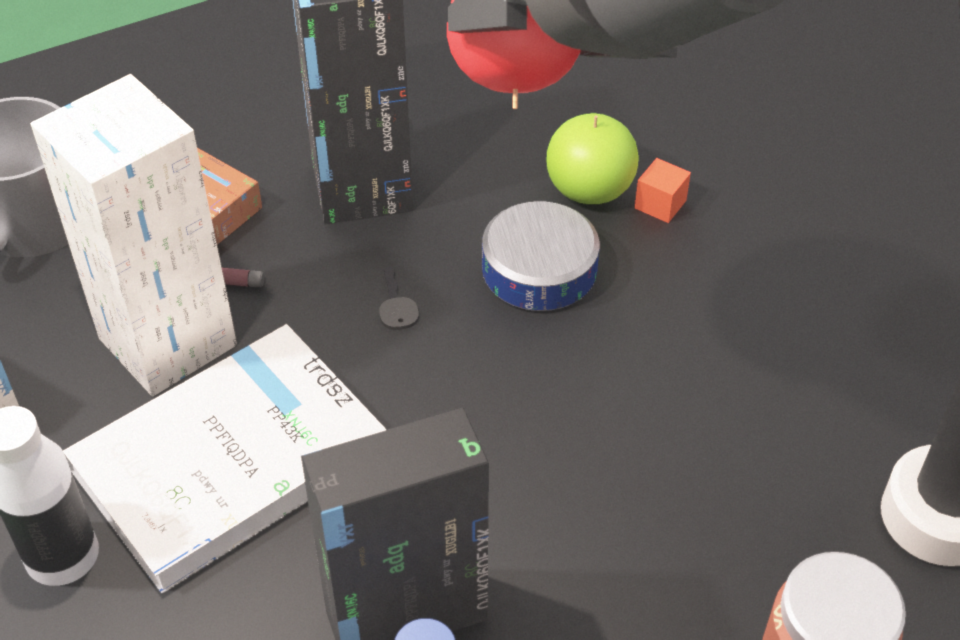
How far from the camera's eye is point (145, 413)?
36.16 inches

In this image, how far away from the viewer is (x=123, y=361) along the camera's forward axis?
38.07 inches

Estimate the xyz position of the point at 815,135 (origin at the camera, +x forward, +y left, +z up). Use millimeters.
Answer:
(1132, -273, 150)

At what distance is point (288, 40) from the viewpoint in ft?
3.979

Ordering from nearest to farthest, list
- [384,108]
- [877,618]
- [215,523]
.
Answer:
[877,618] < [215,523] < [384,108]

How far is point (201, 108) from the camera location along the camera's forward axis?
3.784ft

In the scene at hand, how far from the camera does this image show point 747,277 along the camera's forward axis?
1.029 m

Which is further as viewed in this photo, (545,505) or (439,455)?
(545,505)

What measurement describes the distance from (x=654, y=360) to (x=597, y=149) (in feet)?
0.552

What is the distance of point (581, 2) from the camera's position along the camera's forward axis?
62.6 centimetres

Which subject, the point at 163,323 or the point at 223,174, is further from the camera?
the point at 223,174

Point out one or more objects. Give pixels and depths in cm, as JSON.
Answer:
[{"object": "box", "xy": [402, 527], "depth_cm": 73.4}, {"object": "book", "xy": [217, 455], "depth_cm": 89.6}]

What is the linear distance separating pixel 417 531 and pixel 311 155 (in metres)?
0.445

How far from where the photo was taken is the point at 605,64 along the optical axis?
1.192m

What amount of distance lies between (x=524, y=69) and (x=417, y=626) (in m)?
0.287

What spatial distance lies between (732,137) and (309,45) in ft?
1.233

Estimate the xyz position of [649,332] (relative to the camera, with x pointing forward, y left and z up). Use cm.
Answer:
(99.4, -12.1, -0.9)

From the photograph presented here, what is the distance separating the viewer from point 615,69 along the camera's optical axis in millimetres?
1187
